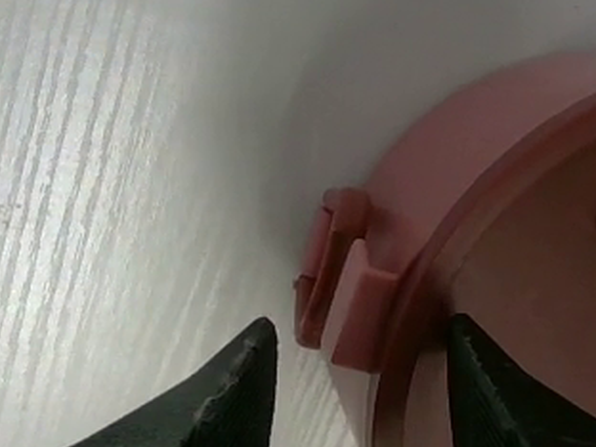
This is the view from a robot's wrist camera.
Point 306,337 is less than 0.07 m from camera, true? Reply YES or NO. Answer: NO
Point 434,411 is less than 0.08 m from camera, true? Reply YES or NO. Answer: NO
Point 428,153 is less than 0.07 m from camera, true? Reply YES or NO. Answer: NO
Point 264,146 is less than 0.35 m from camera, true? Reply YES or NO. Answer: YES
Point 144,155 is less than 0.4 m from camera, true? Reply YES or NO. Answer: YES
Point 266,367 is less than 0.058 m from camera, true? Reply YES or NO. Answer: NO
